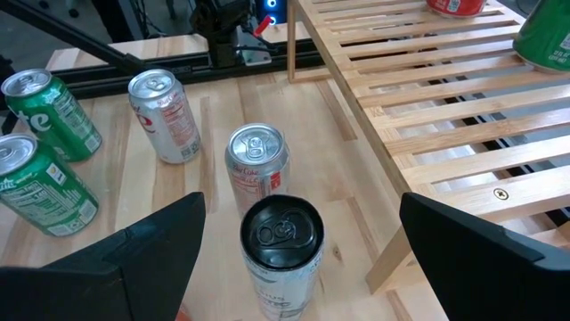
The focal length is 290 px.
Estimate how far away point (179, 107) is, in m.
0.35
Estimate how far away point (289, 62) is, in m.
0.52
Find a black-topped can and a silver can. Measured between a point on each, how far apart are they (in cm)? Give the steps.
Black-topped can: at (281, 233), depth ≈ 18.7 cm
Silver can: at (157, 94), depth ≈ 33.5 cm
Offset in the image plane ≈ 19.0 cm
Depth offset = 33.5 - 18.7 = 14.8 cm
Straight-line distance = sqrt(offset in the image plane^2 + depth offset^2) = sqrt(19.0^2 + 14.8^2) = 24.1 cm
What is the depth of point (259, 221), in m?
0.19
